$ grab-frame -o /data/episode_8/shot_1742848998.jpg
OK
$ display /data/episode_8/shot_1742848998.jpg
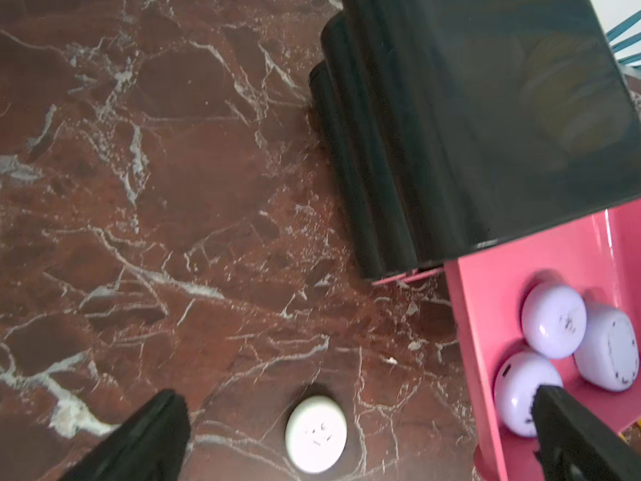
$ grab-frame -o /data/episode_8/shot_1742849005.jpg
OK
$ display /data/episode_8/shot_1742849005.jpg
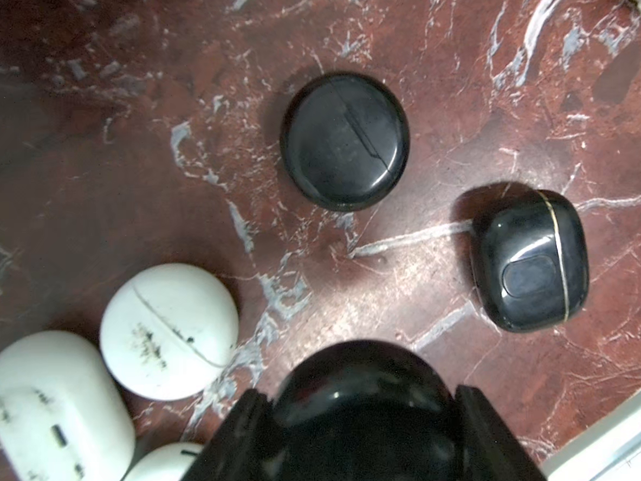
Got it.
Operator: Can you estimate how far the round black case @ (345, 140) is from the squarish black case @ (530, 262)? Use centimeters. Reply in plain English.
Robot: The distance is about 8.3 cm.
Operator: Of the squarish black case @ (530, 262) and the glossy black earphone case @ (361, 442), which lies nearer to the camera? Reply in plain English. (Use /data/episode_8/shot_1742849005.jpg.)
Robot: It's the glossy black earphone case.
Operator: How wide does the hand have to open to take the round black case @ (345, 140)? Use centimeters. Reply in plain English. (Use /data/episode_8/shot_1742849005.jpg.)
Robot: roughly 4.7 cm
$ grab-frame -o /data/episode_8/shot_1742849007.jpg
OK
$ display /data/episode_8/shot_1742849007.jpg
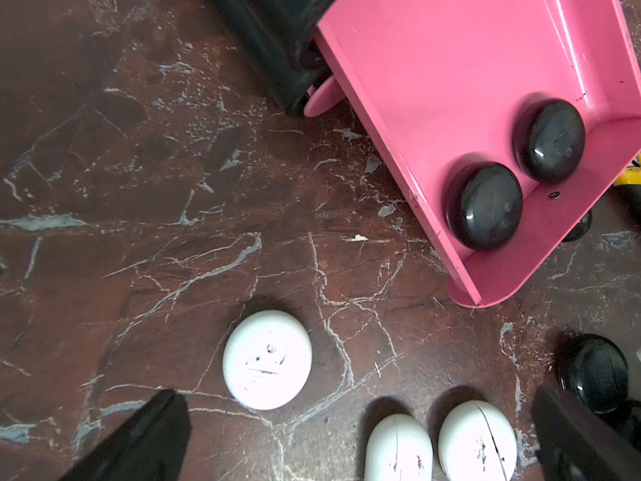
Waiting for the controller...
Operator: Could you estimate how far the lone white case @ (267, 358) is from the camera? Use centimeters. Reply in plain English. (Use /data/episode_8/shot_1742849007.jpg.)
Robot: The lone white case @ (267, 358) sits about 20.1 cm away.
